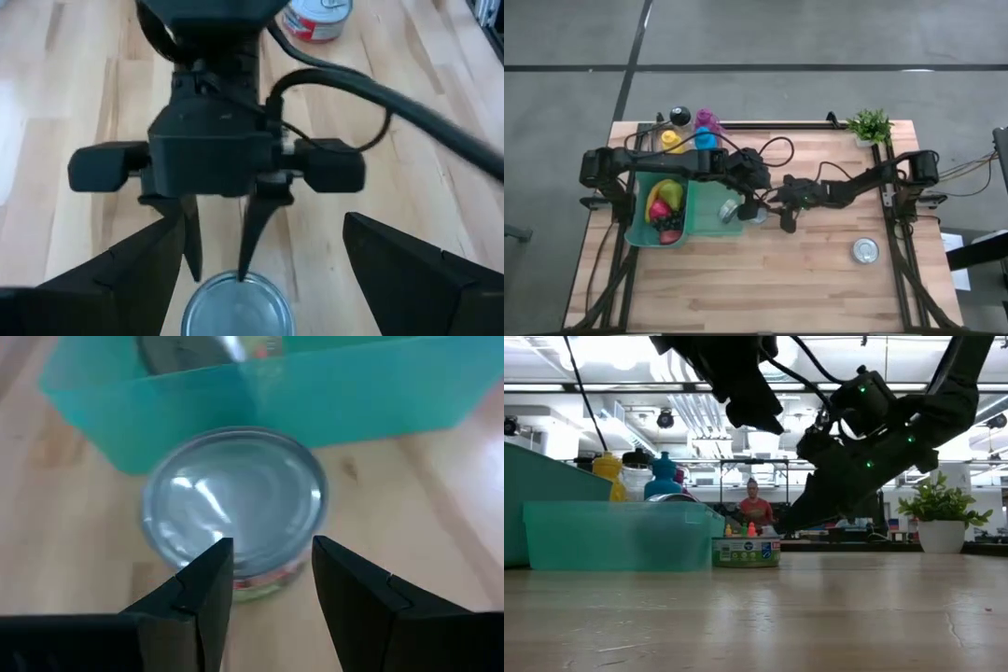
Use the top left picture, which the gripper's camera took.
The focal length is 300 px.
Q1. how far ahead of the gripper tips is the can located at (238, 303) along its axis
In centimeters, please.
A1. In the gripper's forward direction, the gap from the tips to the can located at (238, 303) measures 8.4cm.

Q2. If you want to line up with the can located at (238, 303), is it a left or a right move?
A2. In the photo, the can located at (238, 303) is found to the left of the gripper.

